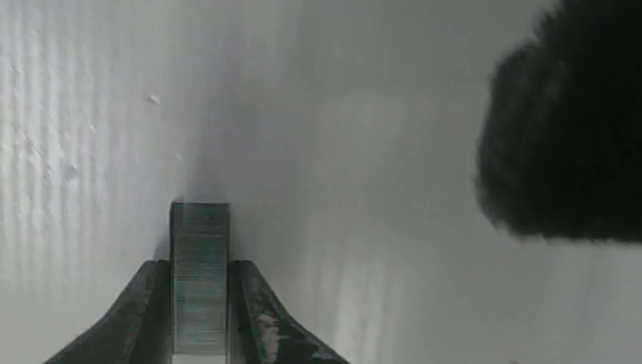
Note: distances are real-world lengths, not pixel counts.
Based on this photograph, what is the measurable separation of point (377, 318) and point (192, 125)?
59 mm

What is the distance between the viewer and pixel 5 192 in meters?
0.14

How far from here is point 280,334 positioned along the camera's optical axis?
9.9 cm

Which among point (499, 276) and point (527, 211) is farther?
point (499, 276)

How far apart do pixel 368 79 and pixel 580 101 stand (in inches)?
3.10

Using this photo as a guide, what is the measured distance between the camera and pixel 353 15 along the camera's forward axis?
0.460 feet

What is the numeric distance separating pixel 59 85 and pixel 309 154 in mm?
53

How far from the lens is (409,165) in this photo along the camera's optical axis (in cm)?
14.9

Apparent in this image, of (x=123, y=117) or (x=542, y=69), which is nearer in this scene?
(x=542, y=69)

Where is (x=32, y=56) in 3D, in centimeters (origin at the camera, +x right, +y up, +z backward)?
(-5.8, 2.5, -13.2)

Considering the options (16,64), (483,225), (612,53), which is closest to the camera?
(612,53)

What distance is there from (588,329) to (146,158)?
0.10 m

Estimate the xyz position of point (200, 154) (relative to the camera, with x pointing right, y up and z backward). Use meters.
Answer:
(-0.025, 0.006, -0.142)

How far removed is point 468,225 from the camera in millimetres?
154

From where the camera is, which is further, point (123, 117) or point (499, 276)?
point (499, 276)

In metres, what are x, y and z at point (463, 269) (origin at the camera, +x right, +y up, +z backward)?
(0.030, -0.019, -0.156)

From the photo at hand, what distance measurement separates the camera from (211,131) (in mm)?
141

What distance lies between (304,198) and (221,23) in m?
0.04

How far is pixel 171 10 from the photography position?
0.13 meters

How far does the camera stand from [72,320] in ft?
0.48

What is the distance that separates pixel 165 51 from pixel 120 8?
0.040 ft

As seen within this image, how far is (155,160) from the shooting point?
0.14 m

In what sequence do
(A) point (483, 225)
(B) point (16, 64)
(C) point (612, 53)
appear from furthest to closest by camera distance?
1. (A) point (483, 225)
2. (B) point (16, 64)
3. (C) point (612, 53)
